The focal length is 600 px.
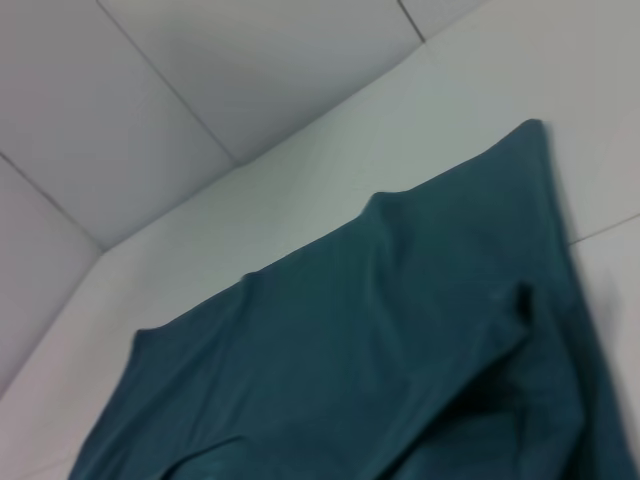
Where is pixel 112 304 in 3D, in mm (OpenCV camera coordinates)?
(-339, 100, 967)

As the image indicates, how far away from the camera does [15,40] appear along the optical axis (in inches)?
40.57

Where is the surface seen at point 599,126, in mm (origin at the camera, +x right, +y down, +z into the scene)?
(207, -87, 463)

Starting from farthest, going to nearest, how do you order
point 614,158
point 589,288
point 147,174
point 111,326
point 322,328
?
point 147,174 → point 111,326 → point 322,328 → point 614,158 → point 589,288

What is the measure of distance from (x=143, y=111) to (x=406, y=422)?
87.1 centimetres

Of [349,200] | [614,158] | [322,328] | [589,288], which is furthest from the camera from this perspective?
[349,200]

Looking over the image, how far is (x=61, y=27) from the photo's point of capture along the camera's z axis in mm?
1004

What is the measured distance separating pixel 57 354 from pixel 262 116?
0.507 m

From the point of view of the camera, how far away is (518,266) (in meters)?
0.399

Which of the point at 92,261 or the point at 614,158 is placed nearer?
the point at 614,158

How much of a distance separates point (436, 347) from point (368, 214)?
8.85 inches

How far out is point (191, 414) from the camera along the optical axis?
1.756 ft

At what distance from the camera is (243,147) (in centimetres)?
107.7

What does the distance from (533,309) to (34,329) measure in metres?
0.975

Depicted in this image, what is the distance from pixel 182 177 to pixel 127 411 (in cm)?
59.9

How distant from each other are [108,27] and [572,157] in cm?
80.8

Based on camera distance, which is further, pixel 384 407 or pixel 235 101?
pixel 235 101

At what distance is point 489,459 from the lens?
29.9 centimetres

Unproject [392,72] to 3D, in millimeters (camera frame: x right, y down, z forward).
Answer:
(101, -258, 927)

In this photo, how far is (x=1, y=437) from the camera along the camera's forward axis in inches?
33.14

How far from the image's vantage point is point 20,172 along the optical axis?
1.191 metres

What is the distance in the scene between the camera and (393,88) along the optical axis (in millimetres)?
864

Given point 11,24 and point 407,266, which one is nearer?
point 407,266
